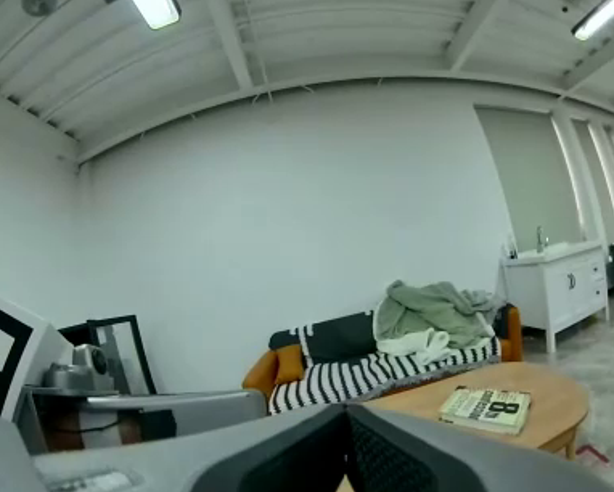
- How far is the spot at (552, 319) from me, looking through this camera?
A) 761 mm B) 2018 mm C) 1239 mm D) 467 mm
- C) 1239 mm
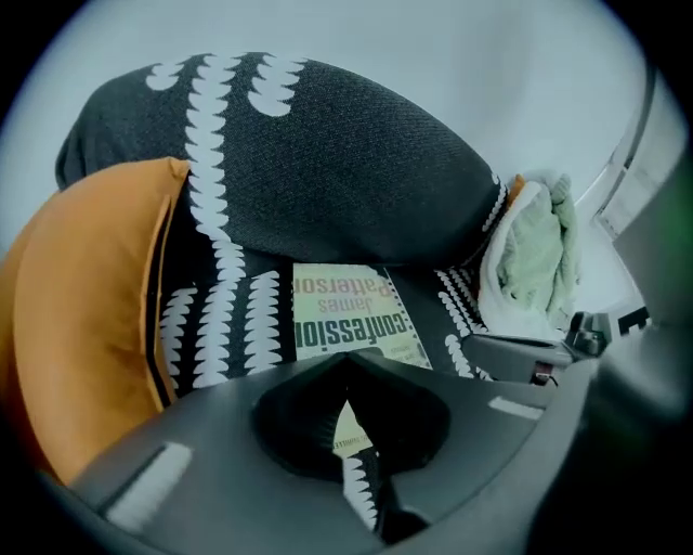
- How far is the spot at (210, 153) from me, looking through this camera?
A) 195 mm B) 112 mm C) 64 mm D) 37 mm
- B) 112 mm
